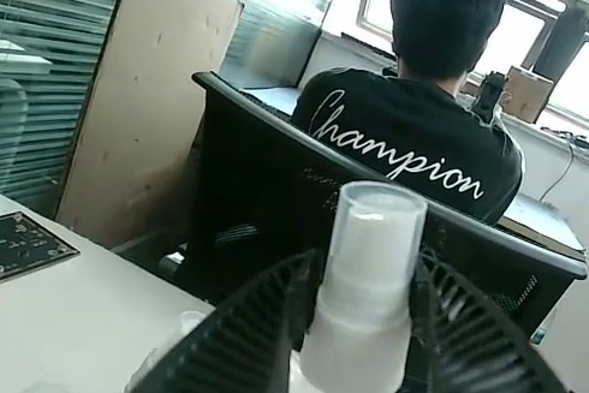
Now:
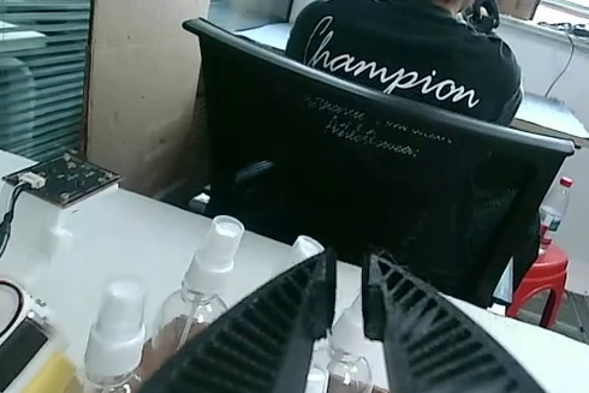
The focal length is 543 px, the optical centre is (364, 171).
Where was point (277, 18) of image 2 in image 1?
[287, 82]
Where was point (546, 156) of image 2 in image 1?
[554, 275]
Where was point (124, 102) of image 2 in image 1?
[117, 141]
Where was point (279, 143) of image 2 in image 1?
[270, 212]
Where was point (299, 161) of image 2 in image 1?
[288, 234]
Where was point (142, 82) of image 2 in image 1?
[140, 124]
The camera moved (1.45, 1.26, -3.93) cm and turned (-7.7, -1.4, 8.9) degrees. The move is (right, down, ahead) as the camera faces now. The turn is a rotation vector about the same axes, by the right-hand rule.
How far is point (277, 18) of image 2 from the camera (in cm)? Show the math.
Match in image 1: (287, 82)
Lens distortion: small
Corrected for the turn = (287, 82) rotated by (7.7, 1.4, -8.9) degrees = (279, 18)
Parallax in x = 279 − 277 = 2 px, too small to triangulate
Depth by eye ≈ 213.0 cm
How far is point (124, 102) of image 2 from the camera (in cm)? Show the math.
Match in image 1: (117, 141)
Lens distortion: small
Corrected for the turn = (117, 141) rotated by (7.7, 1.4, -8.9) degrees = (123, 106)
Parallax in y = 106 − 102 = 4 px, too small to triangulate
Depth by eye ≈ 127.7 cm
